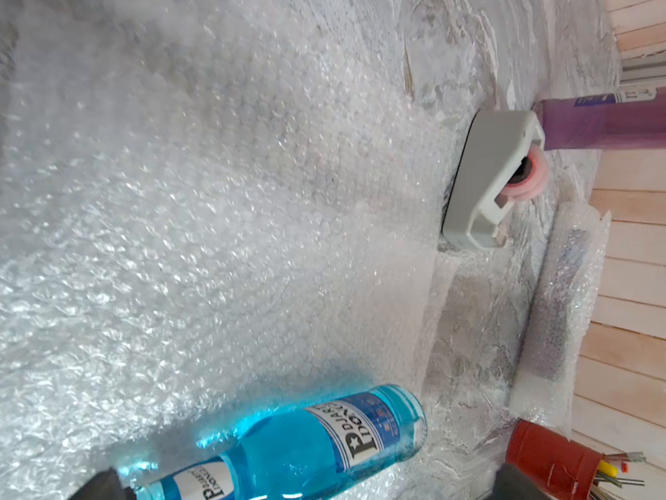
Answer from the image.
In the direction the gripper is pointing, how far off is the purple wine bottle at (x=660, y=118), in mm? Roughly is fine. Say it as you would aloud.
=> Three hundred four millimetres.
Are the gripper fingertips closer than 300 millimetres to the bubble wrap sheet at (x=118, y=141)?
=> Yes.
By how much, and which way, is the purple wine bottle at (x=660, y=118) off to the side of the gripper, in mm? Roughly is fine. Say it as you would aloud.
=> Right: three hundred twenty-six millimetres.
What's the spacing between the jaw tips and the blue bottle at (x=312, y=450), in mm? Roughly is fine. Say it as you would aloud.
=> One hundred twenty-six millimetres.
